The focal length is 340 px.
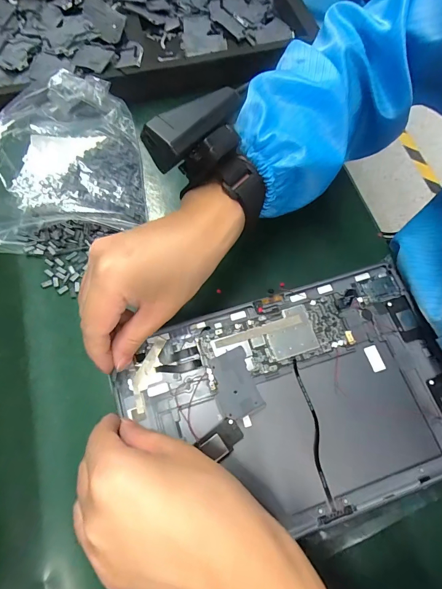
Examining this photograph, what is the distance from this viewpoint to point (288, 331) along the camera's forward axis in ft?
0.933

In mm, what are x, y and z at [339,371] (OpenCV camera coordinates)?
(96, 63, 279)

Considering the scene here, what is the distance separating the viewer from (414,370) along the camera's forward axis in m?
0.277

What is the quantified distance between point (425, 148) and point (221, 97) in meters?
1.329

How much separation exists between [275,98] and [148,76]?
0.207 m

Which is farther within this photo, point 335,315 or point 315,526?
point 335,315

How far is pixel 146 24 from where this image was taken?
1.355 feet

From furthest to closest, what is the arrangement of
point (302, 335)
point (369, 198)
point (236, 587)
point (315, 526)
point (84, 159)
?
1. point (369, 198)
2. point (84, 159)
3. point (302, 335)
4. point (315, 526)
5. point (236, 587)

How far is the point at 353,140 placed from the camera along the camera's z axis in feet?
1.071

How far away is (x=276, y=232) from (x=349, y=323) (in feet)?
0.393

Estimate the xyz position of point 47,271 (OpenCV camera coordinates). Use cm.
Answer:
(-16.2, -2.2, 32.1)

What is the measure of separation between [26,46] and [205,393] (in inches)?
17.10

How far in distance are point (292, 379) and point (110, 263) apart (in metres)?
0.165

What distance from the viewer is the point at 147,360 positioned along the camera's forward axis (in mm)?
273

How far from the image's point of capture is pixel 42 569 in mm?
239

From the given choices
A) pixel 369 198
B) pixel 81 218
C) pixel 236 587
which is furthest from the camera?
pixel 369 198

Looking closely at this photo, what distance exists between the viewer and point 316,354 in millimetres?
279

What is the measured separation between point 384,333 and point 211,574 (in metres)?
0.213

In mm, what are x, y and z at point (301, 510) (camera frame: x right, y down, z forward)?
(56, 150, 242)

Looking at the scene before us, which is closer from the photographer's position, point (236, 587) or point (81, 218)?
point (236, 587)

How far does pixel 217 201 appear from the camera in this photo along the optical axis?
0.772 ft

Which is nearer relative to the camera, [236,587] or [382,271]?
[236,587]

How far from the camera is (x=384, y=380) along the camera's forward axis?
0.276 m
